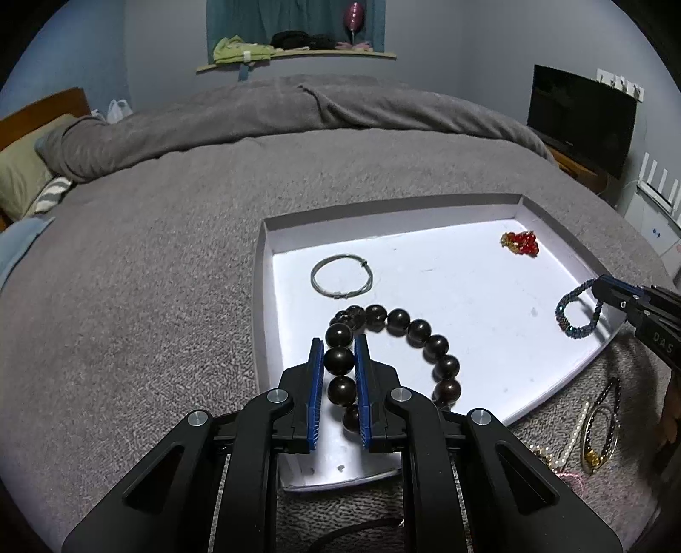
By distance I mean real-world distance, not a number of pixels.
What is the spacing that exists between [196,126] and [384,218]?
24.95 inches

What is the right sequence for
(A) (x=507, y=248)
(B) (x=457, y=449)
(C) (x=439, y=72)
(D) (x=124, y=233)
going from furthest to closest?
(C) (x=439, y=72)
(D) (x=124, y=233)
(A) (x=507, y=248)
(B) (x=457, y=449)

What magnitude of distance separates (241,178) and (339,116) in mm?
350

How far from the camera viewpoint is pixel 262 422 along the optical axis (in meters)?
0.064

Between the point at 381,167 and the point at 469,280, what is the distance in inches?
9.82

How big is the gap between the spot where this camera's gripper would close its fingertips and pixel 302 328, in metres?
0.044

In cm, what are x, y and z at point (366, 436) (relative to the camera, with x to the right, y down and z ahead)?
(0.7, 4.3, 6.4)

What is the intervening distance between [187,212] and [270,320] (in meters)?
0.244

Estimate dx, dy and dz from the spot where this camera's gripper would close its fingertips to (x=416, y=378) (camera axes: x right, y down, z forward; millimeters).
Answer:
(43, 21, 8)

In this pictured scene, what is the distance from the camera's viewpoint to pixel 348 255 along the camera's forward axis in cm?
21.8

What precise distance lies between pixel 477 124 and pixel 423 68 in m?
1.788

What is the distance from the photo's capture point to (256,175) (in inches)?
14.55

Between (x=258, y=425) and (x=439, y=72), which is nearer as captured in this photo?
(x=258, y=425)

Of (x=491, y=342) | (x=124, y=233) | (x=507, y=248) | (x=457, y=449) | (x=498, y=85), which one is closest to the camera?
(x=457, y=449)

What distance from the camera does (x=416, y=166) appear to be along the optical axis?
38.4 centimetres

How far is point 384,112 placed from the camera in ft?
1.864

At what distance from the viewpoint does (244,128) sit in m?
0.551

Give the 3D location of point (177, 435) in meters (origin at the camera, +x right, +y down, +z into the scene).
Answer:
(-0.045, 0.043, 0.053)

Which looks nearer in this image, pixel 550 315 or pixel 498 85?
pixel 550 315

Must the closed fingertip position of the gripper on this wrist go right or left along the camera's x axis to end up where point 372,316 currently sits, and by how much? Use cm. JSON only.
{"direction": "right", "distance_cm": 2.0}

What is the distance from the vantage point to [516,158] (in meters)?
0.481

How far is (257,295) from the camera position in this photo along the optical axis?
14.8 centimetres

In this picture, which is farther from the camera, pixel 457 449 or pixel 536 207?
pixel 536 207

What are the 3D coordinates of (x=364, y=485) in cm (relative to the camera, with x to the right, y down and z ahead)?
(1.1, 9.4, 9.4)

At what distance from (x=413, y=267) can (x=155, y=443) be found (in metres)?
0.224

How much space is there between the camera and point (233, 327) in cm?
17.1

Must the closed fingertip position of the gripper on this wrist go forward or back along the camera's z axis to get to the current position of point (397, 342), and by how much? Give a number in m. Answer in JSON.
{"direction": "forward", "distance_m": 0.027}
